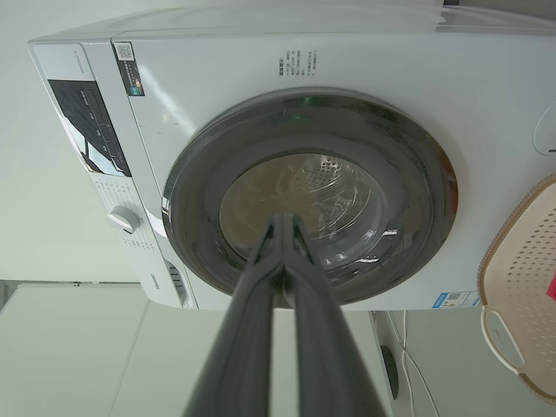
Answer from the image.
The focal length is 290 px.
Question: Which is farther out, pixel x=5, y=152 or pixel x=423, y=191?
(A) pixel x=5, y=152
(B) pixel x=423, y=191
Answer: (A)

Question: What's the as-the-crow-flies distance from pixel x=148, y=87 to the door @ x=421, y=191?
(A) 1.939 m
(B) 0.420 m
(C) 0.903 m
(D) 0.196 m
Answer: (B)

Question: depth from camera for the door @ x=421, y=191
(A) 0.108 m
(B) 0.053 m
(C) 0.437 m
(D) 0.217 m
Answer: (C)

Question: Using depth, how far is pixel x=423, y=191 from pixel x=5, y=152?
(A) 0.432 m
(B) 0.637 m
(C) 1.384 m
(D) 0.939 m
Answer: (C)

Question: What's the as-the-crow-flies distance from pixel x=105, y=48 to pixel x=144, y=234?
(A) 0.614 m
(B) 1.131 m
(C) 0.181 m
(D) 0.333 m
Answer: (D)

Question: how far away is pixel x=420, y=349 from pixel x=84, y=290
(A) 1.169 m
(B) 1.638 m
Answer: (B)

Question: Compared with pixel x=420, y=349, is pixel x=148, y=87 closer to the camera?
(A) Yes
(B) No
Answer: (A)

